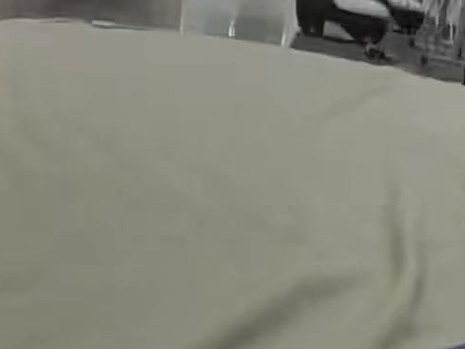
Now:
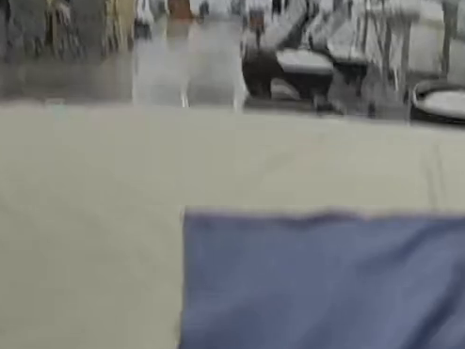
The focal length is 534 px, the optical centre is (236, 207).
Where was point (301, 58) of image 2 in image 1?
[357, 1]
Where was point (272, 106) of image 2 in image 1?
[323, 46]
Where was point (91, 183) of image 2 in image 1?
[135, 116]
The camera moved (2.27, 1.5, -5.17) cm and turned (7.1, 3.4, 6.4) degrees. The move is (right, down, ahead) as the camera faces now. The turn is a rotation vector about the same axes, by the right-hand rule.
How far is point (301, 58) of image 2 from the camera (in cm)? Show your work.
Same point in image 1: (357, 1)
Lens distortion: too large to triangulate
Depth: about 411.4 cm
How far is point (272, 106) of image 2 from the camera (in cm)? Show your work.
Same point in image 1: (323, 46)
Lens distortion: too large to triangulate
Depth: about 403.5 cm
